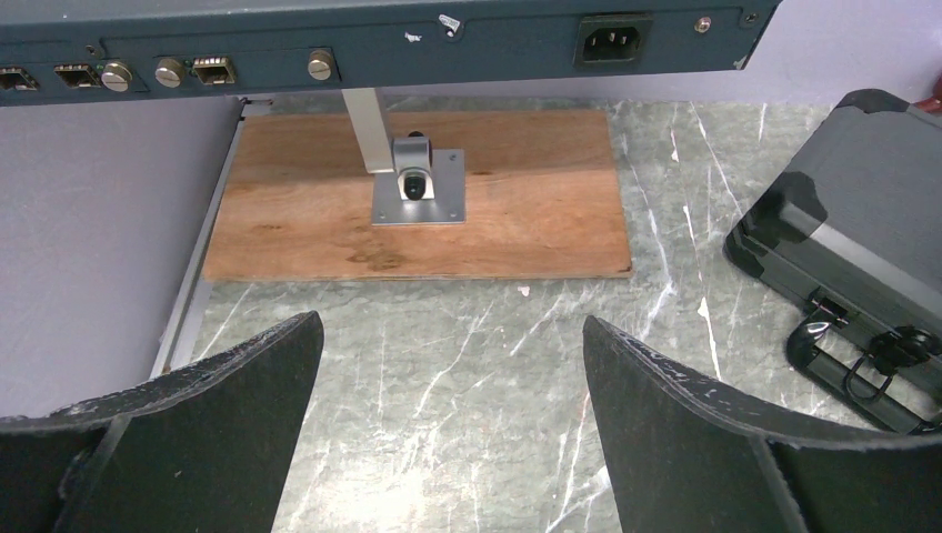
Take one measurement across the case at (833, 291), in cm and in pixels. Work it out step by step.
Real size ≈ 26.9 cm
Opposite edges: (833, 111), (833, 394)
Apparent size = 394 − 111 = 283 px
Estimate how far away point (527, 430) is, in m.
0.424
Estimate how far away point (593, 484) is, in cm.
40.3
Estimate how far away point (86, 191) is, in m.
0.412
